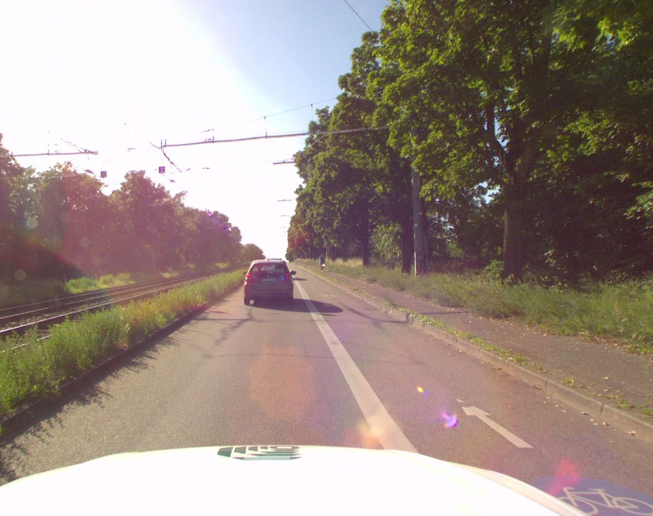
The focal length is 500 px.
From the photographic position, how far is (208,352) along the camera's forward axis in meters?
8.07

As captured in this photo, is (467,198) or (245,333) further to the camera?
(467,198)

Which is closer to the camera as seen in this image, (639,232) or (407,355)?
(407,355)

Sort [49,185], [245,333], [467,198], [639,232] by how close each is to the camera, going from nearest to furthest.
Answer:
[245,333], [639,232], [467,198], [49,185]

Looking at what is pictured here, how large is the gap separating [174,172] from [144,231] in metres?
43.0

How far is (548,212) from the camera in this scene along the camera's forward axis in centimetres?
2025

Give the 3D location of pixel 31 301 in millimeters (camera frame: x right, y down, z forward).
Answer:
(-11963, 1745, 18742)

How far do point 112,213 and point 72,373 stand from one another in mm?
58239

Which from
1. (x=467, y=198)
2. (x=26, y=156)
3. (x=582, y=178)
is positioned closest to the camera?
(x=582, y=178)

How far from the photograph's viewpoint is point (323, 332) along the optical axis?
10.4m

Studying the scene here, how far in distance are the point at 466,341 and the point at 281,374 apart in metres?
3.69

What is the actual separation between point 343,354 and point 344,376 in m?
1.36

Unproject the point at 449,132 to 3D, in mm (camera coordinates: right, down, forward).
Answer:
(3192, -3352, 14201)

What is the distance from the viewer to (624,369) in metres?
6.52

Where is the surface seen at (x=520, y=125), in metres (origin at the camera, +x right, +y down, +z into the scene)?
(5.00, -3.46, 14.20)

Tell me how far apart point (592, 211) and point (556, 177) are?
9.82 feet

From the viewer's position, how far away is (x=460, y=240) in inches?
1482

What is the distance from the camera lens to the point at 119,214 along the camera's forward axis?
5916 centimetres

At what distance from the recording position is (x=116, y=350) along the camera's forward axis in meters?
7.47

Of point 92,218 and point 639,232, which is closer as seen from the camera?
point 639,232

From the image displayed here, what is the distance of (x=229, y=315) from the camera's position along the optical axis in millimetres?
13441

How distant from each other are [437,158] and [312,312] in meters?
6.35

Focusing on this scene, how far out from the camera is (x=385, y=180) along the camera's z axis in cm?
2512
